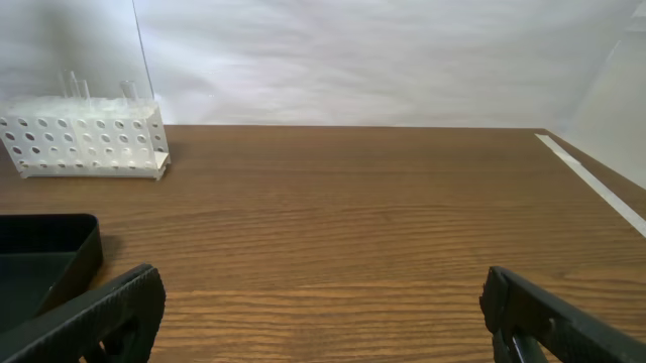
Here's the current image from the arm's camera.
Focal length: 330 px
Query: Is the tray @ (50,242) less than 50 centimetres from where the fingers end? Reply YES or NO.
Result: YES.
